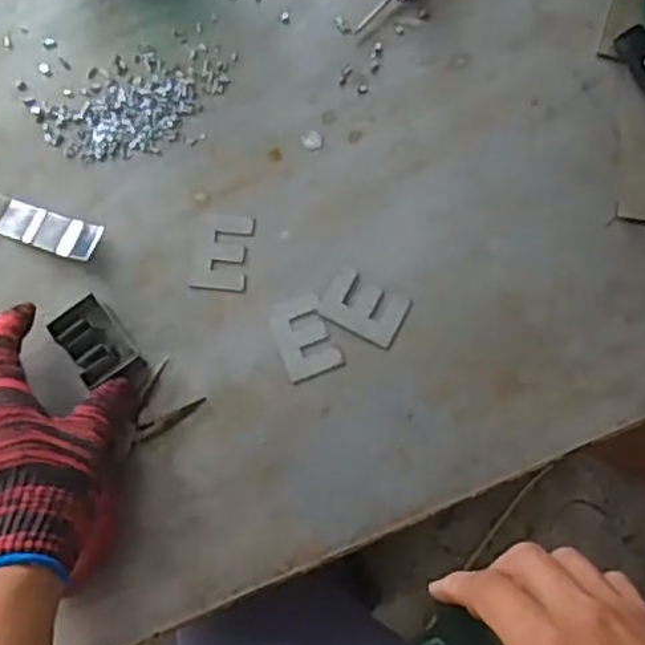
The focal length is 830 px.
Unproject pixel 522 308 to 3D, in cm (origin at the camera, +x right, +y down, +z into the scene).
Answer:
(13.3, -0.9, 55.4)

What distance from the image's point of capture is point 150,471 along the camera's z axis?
1.734 ft

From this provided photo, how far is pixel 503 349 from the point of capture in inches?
21.53

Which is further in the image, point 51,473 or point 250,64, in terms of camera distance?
point 250,64

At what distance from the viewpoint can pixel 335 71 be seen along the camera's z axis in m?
0.596

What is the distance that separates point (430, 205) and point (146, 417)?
240 millimetres

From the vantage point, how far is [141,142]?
1.924 ft

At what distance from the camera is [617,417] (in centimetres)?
53.4

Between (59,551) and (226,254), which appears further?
(226,254)

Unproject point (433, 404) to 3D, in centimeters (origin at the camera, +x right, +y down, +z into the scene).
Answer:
(7.2, 5.3, 53.7)

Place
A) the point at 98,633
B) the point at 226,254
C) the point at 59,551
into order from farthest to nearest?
the point at 226,254
the point at 98,633
the point at 59,551

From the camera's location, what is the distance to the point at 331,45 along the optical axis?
60.1cm

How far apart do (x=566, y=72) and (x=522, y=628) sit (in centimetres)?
39.8

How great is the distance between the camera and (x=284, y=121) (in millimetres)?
588

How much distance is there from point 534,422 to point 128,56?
38.7 centimetres

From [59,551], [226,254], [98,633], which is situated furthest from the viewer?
[226,254]

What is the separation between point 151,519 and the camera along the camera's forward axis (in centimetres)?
52.4

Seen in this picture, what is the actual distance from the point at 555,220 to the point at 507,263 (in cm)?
4.6

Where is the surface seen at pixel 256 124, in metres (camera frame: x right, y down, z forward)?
(-0.047, -0.141, 0.588)

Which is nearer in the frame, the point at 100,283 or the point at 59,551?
the point at 59,551

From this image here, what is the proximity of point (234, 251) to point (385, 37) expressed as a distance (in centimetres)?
19.4

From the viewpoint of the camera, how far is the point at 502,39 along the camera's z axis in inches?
23.69

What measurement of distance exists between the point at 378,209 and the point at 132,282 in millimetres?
176
